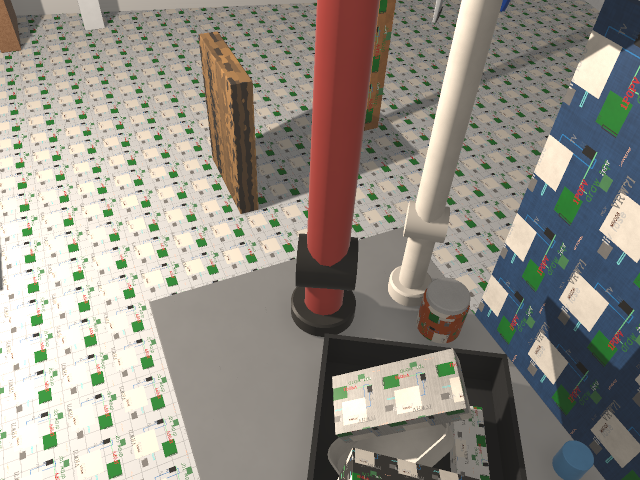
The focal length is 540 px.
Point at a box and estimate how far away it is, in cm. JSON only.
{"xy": [400, 397], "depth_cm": 76.7}
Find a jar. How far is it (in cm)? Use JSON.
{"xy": [443, 310], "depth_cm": 91.6}
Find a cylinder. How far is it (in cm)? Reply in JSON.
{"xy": [573, 460], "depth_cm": 79.3}
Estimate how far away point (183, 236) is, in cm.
215.2
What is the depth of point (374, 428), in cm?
76.3
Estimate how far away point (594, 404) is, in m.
1.308
